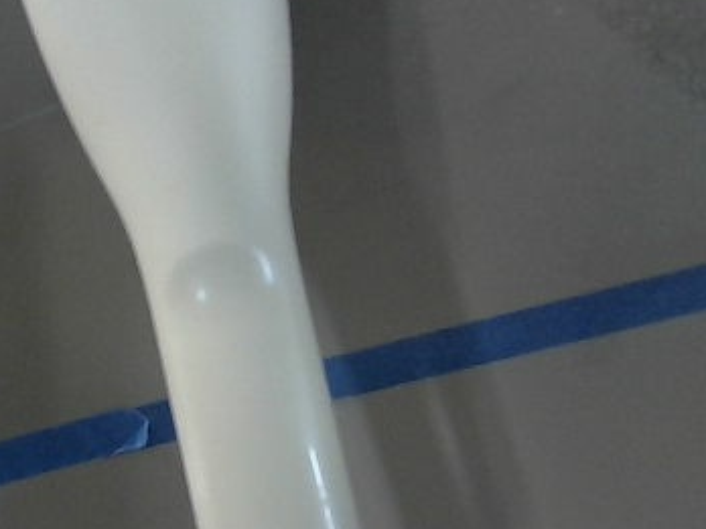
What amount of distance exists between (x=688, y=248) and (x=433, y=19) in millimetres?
71

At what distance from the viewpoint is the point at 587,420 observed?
0.684ft

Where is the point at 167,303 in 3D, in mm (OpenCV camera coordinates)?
(-27, 6, 135)

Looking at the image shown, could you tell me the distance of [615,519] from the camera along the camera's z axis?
0.215 meters

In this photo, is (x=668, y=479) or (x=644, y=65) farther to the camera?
(x=668, y=479)

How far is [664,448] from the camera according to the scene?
21.2 centimetres

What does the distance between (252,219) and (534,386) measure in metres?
0.094

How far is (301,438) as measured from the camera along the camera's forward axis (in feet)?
0.439

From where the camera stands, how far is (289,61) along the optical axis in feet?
0.466

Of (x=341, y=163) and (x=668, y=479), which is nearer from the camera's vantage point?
(x=341, y=163)

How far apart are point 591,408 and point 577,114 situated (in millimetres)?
63

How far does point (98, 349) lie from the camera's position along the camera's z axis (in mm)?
196

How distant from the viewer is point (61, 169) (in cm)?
18.6

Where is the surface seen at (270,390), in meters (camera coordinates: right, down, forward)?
(-0.012, 0.018, 0.133)

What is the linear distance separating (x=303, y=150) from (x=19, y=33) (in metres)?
0.060

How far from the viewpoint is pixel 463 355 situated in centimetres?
20.2

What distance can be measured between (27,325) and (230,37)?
9.3 cm

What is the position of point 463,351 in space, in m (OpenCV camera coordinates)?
(0.023, 0.018, 0.202)

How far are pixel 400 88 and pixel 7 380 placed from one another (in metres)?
0.103

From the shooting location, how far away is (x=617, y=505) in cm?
21.4
